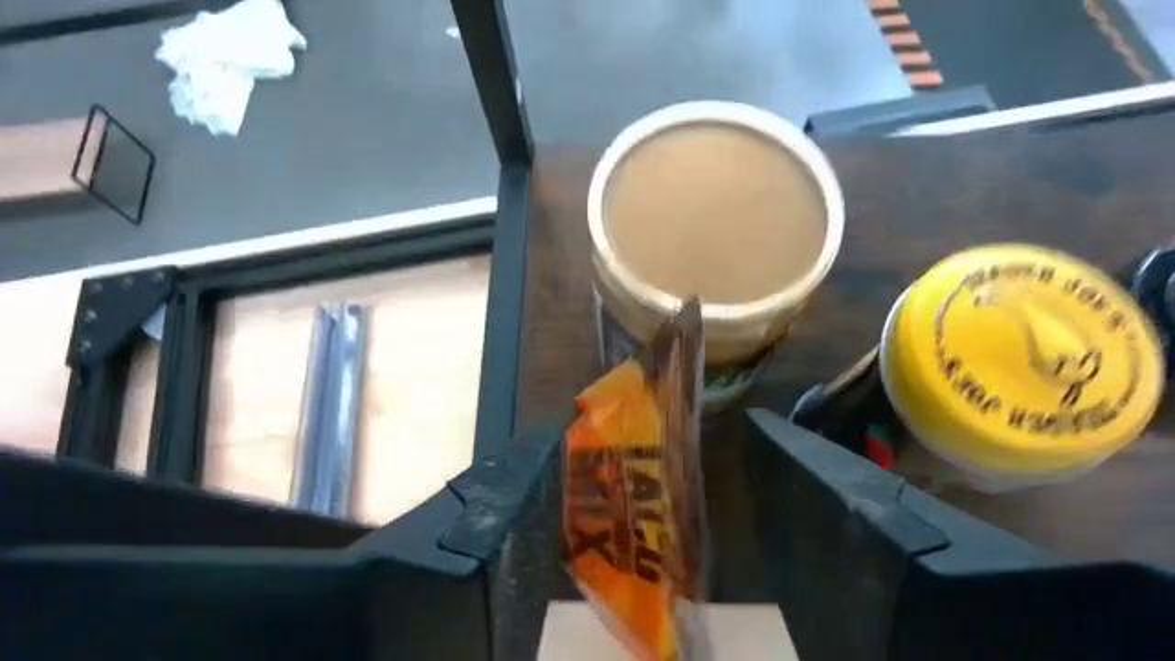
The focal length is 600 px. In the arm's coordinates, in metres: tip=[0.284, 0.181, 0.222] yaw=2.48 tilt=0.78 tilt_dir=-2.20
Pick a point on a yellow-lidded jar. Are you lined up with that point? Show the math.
Yellow-lidded jar: pixel (1021, 368)
Where the gripper would land if lowered vertically: (632, 524)
Offset right in the image ≈ 0.077 m
Offset up in the image ≈ 0.015 m
Image right, in the arm's axes = (cos(yaw), sin(yaw)) = (cos(2.48), sin(2.48)) = (-0.789, 0.614)
Image up, in the arm's axes = (-sin(yaw), cos(yaw)) = (-0.614, -0.789)
Move = offset right * image right + offset up * image up = 0.077 * (-0.789, 0.614) + 0.015 * (-0.614, -0.789) = (-0.070, 0.035) m
New position = tip + move = (0.284, 0.181) + (-0.070, 0.035) = (0.214, 0.216) m
Length of the move = sqrt((-0.070)^2 + 0.035^2) = 0.078 m
Lined up (within 0.02 m)? 0.078 >= 0.02, so no
